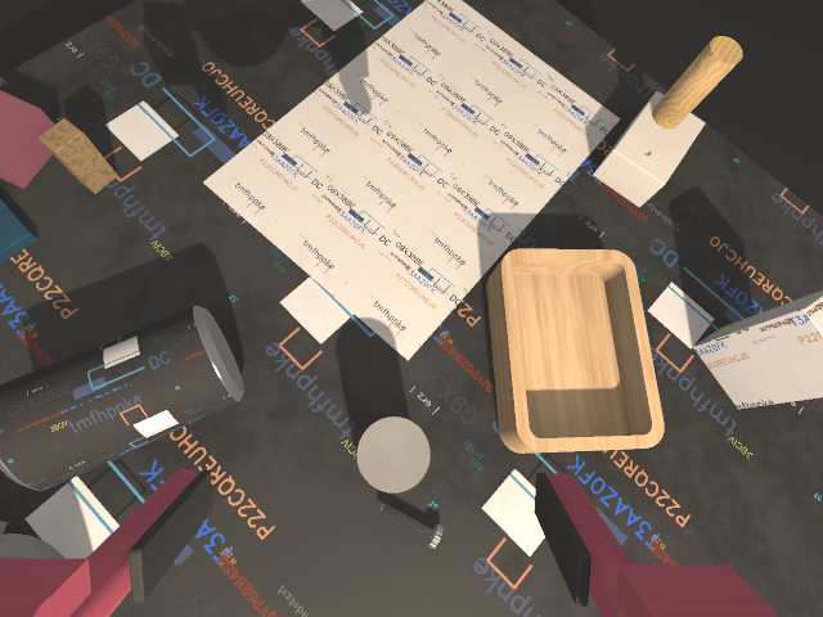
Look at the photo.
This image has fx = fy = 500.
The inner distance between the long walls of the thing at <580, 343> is 3.3 in.
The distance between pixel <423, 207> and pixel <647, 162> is 7.1 in.
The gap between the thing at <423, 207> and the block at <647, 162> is 0.4 in.
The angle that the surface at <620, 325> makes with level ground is 90°.
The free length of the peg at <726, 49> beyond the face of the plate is 2.7 in.
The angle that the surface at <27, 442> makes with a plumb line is 67°.
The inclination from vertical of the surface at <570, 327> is 90°.
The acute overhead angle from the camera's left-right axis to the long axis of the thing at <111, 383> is 27°.
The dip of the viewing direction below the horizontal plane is 71°.
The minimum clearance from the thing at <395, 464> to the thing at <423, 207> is 1.9 in.
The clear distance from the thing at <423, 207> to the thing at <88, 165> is 2.4 in.
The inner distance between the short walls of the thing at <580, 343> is 4.8 in.
